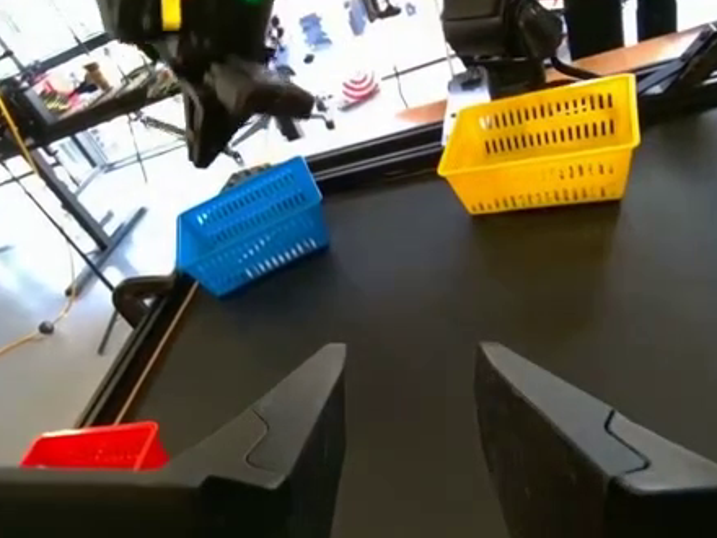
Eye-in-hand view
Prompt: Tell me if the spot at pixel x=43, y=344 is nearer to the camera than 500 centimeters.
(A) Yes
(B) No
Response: A

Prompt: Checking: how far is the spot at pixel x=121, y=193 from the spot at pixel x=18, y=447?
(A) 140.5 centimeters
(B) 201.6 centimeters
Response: B

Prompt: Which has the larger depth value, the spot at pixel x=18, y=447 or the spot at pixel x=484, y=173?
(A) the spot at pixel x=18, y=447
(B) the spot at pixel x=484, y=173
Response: A

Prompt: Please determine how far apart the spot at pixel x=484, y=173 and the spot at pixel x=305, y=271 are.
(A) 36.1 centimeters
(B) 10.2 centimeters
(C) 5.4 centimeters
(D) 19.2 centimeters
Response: D

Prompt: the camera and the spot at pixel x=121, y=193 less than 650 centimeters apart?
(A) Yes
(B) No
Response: A

